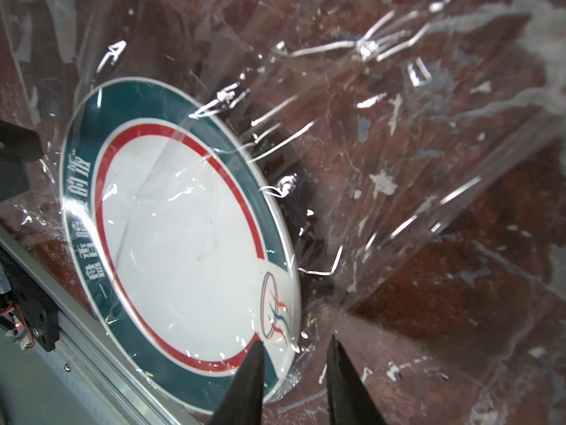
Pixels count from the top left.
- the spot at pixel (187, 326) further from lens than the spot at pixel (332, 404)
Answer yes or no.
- Yes.
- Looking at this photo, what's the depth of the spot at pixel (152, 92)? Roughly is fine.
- 117 millimetres.
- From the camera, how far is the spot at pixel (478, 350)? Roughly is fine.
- 88 millimetres.
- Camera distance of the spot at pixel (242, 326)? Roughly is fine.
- 133 millimetres.
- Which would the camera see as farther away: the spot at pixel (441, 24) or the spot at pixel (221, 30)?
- The spot at pixel (221, 30).
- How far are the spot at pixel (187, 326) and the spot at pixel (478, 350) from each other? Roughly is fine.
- 153 millimetres.
